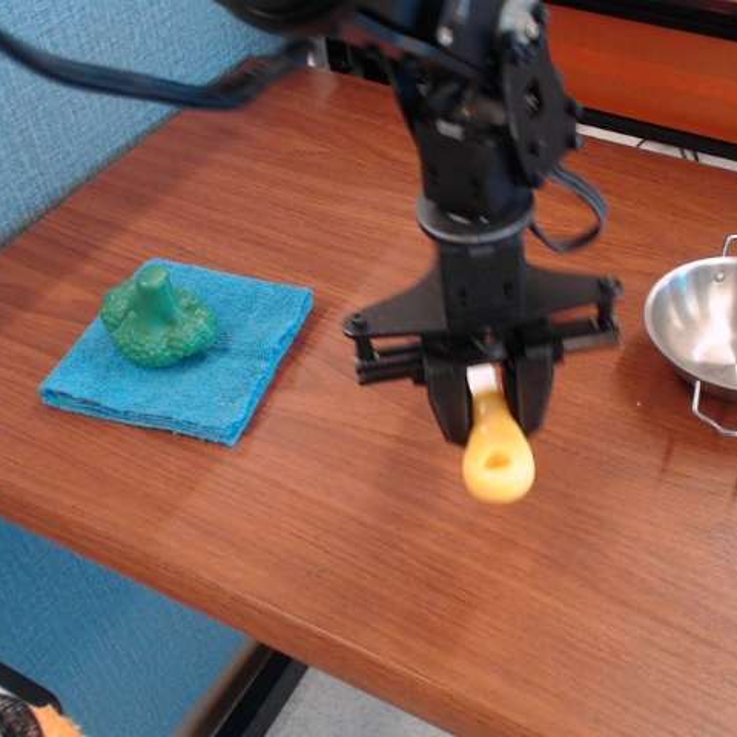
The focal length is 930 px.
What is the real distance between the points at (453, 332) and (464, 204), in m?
0.054
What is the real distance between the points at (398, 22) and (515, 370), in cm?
17.7
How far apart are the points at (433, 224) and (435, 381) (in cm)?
6.8
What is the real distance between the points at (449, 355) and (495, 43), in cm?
12.8
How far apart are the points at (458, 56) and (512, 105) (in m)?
0.031
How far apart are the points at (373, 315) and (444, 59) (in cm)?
12.7
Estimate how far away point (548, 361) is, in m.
0.345
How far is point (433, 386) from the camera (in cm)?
34.6
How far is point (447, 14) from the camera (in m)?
0.224
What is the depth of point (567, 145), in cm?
30.1
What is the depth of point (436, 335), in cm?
34.5
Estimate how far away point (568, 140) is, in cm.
30.1
